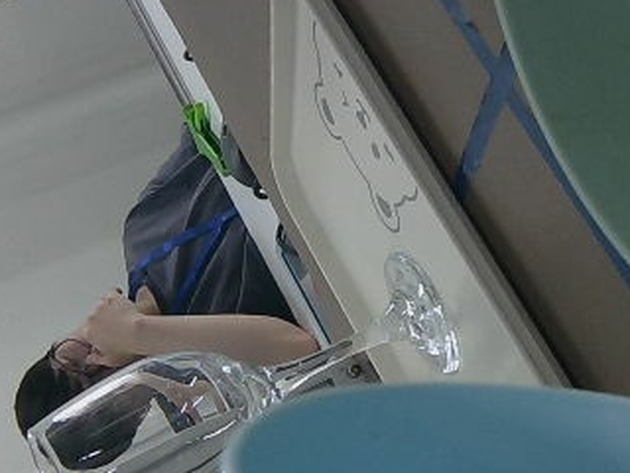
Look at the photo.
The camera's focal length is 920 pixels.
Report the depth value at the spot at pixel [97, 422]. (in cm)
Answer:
Roughly 42.9 cm.
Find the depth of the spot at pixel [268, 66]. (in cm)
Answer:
57.9 cm from the camera.
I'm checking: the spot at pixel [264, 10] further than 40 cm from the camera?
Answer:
yes
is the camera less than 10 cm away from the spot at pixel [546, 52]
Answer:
no
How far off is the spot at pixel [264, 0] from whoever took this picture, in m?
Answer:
I'd say 0.533 m.
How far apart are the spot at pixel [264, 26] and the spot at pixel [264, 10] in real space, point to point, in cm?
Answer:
approx 1.5 cm
